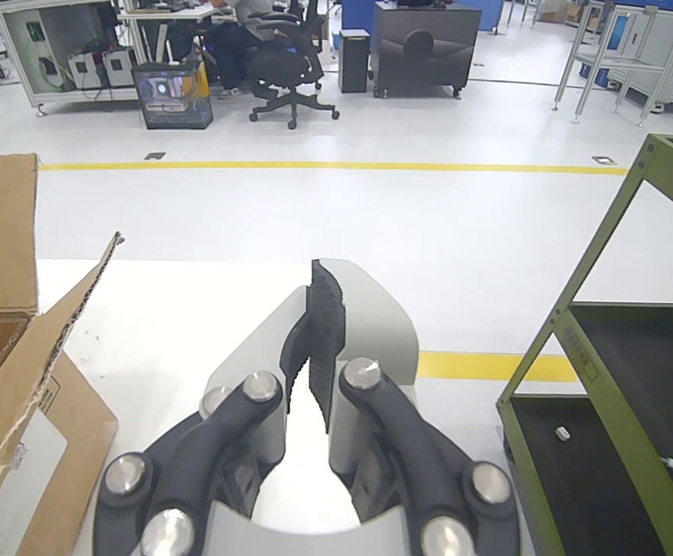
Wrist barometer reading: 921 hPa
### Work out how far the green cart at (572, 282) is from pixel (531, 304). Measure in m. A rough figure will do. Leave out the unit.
0.8

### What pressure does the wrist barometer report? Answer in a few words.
921 hPa

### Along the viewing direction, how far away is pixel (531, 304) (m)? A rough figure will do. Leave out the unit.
1.4

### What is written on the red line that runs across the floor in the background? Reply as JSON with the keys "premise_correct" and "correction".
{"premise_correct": false, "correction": "The line across the floor is yellow, not red, and no writing is visible on it."}

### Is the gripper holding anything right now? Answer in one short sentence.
No, the gripper isn't holding anything.

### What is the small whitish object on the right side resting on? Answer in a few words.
A black shelf of the green-framed cart.

